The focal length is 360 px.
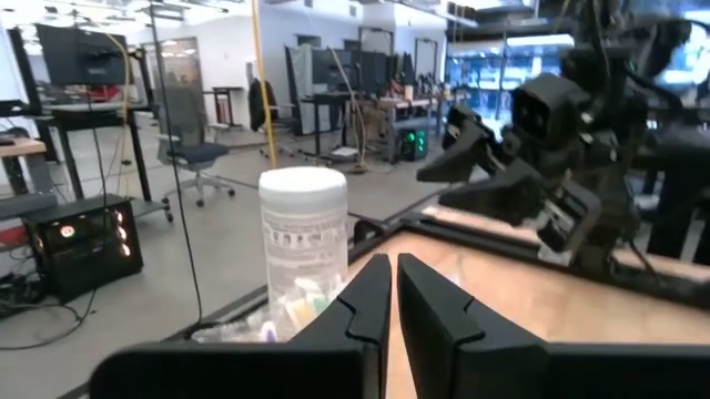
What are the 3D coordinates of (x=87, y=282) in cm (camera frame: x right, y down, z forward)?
(-158.6, 46.4, 208.1)

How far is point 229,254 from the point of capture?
253.2 cm

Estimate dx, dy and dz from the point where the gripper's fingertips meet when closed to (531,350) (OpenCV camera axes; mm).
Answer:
(9, -3, -71)

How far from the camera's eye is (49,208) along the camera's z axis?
6.699 feet

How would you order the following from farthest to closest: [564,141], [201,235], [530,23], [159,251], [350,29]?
[350,29] > [530,23] > [201,235] > [159,251] > [564,141]

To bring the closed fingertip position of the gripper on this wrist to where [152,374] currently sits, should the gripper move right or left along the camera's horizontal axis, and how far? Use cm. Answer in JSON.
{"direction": "left", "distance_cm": 3.1}

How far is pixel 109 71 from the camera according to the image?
2498 mm

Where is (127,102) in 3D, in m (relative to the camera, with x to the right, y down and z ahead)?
(-1.713, -0.746, 2.640)

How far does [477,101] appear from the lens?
5465 mm

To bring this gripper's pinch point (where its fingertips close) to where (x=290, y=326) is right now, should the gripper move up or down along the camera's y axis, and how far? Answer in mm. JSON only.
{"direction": "down", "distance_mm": 70}

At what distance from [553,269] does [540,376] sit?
704mm

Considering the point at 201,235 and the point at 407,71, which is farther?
the point at 407,71

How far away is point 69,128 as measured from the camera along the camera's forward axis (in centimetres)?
249.4

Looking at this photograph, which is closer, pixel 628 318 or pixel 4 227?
pixel 628 318

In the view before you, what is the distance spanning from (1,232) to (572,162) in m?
2.859

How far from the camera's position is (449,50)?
5.465 meters

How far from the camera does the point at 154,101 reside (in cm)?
286.6

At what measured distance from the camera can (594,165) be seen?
35.4 centimetres

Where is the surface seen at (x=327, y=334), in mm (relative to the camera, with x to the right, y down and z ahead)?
(-5, 22, 61)

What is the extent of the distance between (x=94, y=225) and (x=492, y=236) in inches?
88.85

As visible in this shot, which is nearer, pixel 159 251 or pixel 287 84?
pixel 159 251

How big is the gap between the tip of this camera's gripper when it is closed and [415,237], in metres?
0.682

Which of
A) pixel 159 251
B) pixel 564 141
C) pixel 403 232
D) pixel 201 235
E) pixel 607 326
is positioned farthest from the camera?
pixel 201 235

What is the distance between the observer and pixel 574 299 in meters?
0.561

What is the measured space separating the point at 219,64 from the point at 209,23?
2.015ft

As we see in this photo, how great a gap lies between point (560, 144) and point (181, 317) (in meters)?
2.014

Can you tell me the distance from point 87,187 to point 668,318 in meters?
3.493
